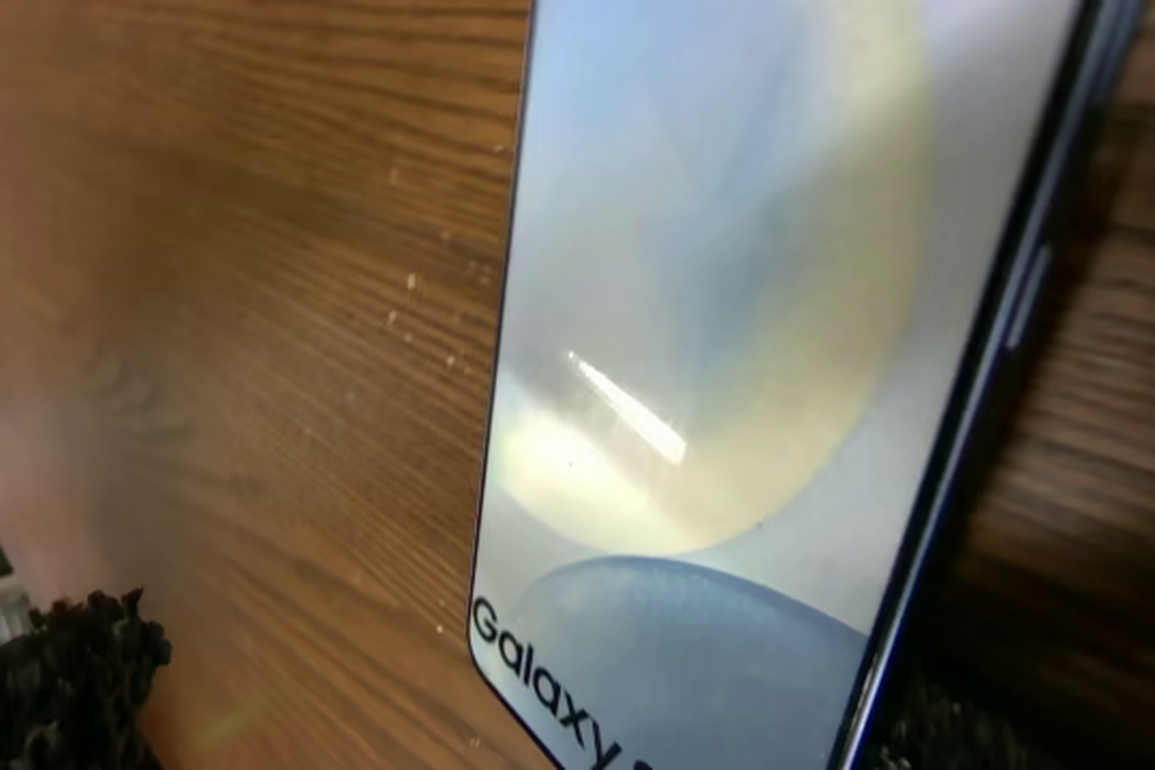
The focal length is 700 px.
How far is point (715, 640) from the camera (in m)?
0.10
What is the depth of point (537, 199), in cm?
11.6
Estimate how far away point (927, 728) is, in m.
0.07
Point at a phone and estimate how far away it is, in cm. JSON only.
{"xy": [794, 157], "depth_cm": 8.6}
